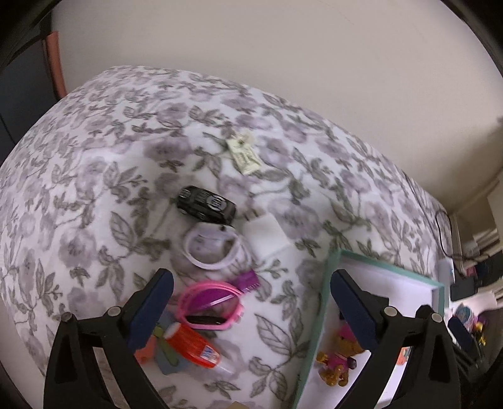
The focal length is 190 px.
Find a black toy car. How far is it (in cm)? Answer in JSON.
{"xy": [206, 206], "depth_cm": 20.5}
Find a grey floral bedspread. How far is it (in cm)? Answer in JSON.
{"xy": [94, 157], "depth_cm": 23.1}
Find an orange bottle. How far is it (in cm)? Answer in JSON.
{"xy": [192, 344], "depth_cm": 13.4}
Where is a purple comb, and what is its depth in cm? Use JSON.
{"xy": [248, 280], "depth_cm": 19.3}
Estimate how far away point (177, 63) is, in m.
0.405
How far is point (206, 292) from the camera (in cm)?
18.0
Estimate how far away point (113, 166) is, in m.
0.230
